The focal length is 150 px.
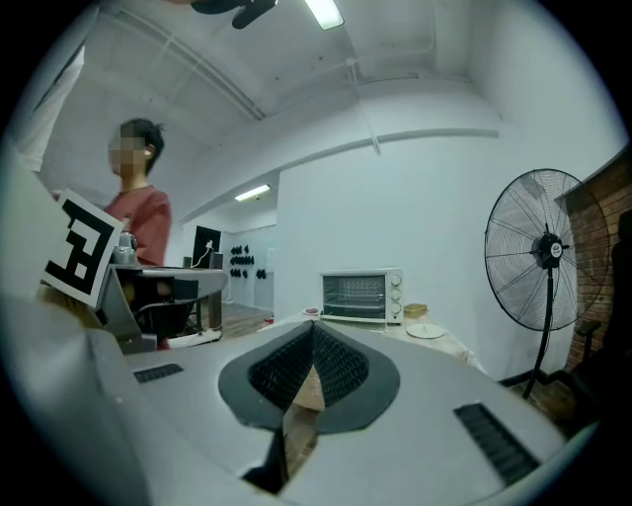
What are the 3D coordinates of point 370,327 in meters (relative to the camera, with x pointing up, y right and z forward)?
(-0.351, 0.245, 0.607)

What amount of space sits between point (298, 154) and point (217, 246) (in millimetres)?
3849

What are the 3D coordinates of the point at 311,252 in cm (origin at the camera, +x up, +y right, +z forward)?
(-2.1, -4.0, 120.3)

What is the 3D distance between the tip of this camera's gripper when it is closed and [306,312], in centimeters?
82.9

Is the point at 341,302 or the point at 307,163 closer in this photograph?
the point at 341,302

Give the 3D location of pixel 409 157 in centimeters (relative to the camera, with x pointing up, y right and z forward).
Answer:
(72.4, 72.7, 94.7)

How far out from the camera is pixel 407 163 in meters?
0.952

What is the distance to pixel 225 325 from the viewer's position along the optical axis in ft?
7.238

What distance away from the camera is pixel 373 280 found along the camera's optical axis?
69.7cm

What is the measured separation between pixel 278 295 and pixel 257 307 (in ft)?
9.271

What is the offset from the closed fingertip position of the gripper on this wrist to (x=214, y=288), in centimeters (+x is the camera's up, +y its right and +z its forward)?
(1.1, -10.4, 3.5)

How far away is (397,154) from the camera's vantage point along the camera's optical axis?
987mm

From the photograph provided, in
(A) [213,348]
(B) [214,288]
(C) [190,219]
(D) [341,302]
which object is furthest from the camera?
(C) [190,219]

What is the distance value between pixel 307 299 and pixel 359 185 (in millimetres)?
1007

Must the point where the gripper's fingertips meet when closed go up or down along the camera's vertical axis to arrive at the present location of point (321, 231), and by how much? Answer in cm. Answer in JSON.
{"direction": "up", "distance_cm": 20.0}

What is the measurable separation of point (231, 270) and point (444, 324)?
4866 mm

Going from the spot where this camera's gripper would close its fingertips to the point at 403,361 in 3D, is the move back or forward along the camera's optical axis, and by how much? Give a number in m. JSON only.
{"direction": "back", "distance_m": 0.052}

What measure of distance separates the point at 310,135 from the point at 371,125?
61.9 cm

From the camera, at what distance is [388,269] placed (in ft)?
2.036

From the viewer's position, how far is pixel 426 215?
0.876 metres

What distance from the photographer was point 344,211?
1.129 metres

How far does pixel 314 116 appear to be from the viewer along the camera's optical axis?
134.5 centimetres

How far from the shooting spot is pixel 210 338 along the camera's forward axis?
5.055 feet

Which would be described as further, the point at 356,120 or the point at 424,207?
the point at 356,120

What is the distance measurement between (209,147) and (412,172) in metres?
3.477

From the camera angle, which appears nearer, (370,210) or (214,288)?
(214,288)

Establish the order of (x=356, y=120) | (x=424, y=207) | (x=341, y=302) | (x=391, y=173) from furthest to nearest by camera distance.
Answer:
(x=356, y=120) → (x=391, y=173) → (x=424, y=207) → (x=341, y=302)
